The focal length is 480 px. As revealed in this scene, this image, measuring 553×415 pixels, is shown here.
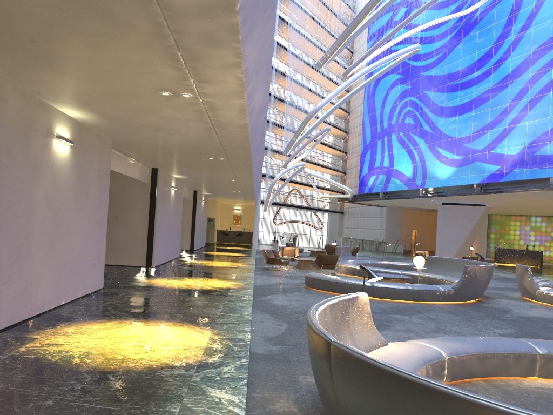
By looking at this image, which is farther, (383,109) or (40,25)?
(383,109)

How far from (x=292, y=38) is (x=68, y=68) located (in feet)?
79.1

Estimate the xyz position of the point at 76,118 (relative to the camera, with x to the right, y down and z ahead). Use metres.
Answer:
(-3.69, -1.94, 8.84)

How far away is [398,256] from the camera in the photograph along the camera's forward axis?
35257 millimetres

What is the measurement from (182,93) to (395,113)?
3381cm

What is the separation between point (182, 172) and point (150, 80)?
11551 mm

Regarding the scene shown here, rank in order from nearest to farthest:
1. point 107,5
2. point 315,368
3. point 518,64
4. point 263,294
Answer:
point 315,368, point 107,5, point 263,294, point 518,64

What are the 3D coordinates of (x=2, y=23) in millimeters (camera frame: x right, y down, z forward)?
(-2593, -1898, 4536)

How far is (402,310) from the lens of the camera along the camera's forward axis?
1053 cm

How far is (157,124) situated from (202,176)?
1003 centimetres

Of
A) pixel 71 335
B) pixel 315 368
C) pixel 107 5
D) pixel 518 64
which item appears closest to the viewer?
pixel 315 368

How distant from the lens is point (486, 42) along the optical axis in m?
28.9

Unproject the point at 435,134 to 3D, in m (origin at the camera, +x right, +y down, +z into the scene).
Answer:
(10.96, -6.15, 33.10)

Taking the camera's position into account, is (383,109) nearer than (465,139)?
No

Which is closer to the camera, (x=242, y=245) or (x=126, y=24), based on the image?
(x=126, y=24)

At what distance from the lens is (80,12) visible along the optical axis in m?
4.18

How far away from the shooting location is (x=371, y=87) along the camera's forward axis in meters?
41.6

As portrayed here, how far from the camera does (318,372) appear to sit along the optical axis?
334 cm

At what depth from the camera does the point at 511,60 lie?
27.1m

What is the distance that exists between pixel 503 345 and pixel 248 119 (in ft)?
16.8

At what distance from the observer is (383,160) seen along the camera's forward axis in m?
39.2

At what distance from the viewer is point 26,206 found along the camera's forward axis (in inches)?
284

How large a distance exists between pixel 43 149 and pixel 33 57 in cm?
248
